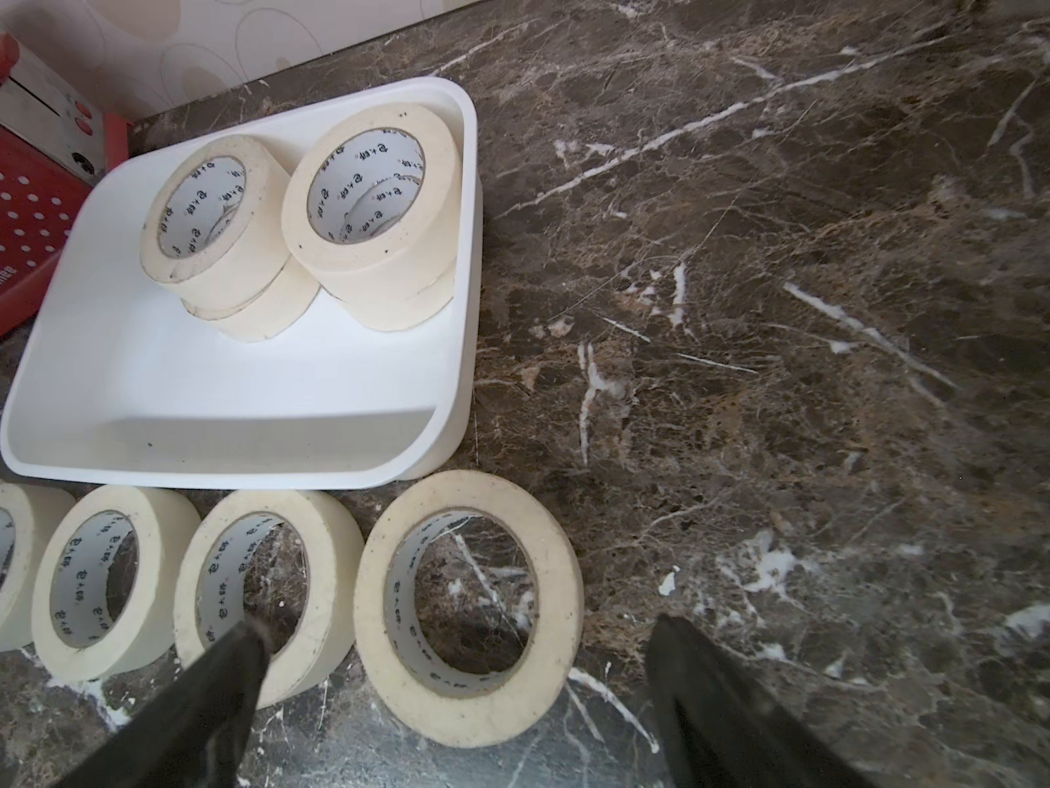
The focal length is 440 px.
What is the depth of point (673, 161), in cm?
29.2
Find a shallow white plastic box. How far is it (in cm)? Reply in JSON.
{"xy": [144, 400], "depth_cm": 38.1}
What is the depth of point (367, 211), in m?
0.334
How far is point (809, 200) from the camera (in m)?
0.257
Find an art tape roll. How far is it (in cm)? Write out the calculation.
Pixel: (464, 710)
Edges: (358, 578), (579, 641)
Apparent span = sqrt((579 - 358)^2 + (641 - 578)^2) = 230 px
Actual span: about 11.4 cm
Distance = focal length * actual span / apparent span = 440 * 11.4 / 230 = 21.8 cm
